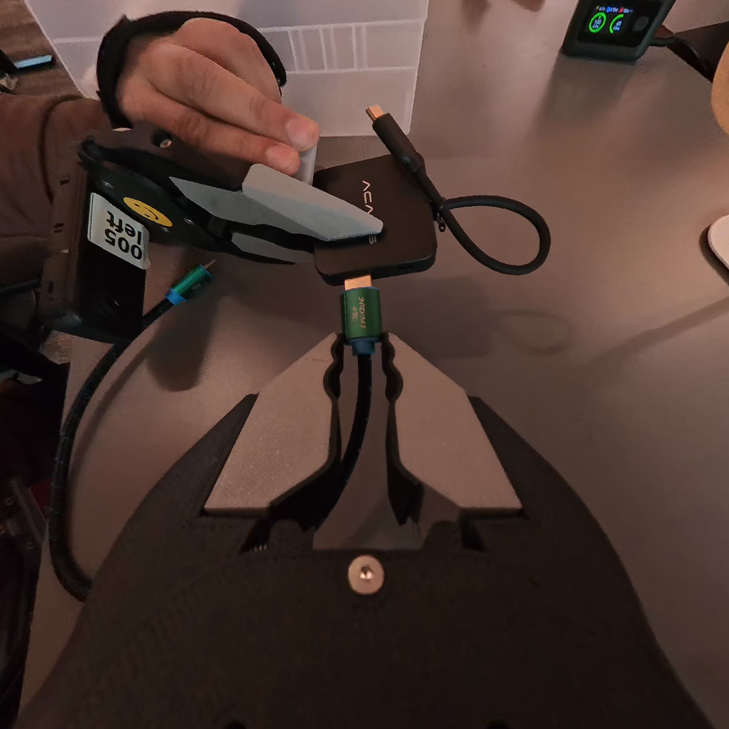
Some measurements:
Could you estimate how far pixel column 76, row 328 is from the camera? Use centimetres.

Roughly 16.1 centimetres from the viewpoint.

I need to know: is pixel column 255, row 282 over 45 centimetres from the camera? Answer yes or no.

No

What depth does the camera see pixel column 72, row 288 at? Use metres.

Maybe 0.156 metres.

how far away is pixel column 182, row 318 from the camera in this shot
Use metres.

About 0.224 metres from the camera.

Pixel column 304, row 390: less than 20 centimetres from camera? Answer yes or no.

Yes

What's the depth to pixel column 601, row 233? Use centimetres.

I'd say 22.8 centimetres.

